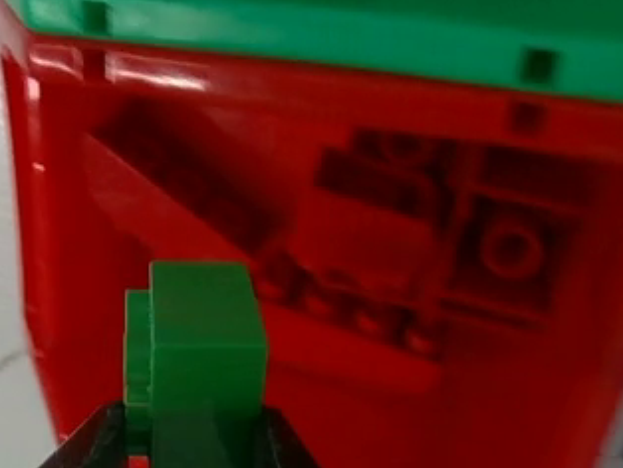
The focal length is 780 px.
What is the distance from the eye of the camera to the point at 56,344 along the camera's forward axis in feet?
0.80

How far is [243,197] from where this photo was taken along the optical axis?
252mm

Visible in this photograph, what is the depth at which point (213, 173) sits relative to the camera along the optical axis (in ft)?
0.82

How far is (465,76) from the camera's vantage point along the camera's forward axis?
0.504 ft

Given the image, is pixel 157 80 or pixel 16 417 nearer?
pixel 157 80

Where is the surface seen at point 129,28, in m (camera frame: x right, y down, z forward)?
(-0.038, -0.042, 0.164)

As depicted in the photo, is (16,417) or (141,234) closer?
(141,234)

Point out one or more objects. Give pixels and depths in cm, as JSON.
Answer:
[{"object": "green brick", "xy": [199, 359], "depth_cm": 12.5}]

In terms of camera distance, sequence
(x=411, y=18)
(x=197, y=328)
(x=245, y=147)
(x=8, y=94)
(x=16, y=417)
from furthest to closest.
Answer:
(x=16, y=417), (x=245, y=147), (x=8, y=94), (x=411, y=18), (x=197, y=328)

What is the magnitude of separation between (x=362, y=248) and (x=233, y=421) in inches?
2.96

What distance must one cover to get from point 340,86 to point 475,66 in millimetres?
25

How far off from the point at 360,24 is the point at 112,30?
2.04 inches

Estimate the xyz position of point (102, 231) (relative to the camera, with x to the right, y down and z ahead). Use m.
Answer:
(-0.067, -0.001, 0.244)

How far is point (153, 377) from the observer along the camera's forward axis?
12.4 centimetres

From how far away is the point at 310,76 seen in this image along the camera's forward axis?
0.518ft

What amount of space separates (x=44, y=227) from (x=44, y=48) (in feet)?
0.25

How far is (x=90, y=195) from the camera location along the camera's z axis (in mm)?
234

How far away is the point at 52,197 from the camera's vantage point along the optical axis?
0.23 metres
